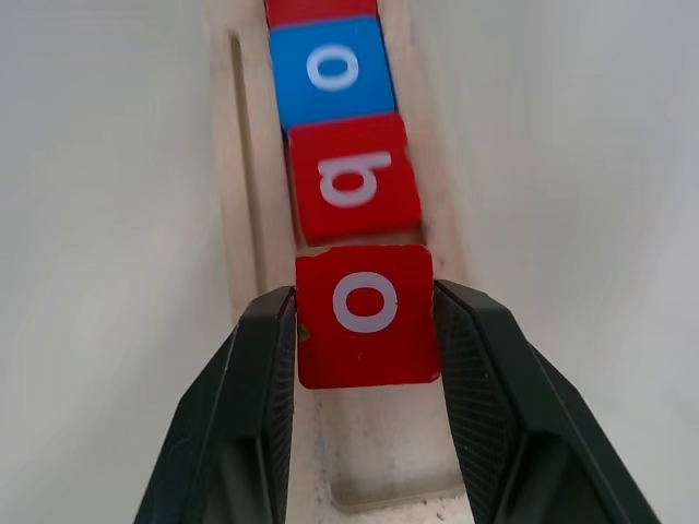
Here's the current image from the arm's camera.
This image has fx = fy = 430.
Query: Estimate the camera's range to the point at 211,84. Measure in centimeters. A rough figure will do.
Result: 13 cm
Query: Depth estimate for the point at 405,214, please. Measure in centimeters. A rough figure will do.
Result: 11 cm
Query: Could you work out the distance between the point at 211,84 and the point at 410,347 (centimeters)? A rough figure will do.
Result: 10 cm
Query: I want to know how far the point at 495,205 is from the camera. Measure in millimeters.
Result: 122 mm
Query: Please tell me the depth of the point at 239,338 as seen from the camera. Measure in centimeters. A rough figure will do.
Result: 7 cm
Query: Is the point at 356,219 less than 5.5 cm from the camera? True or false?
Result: false
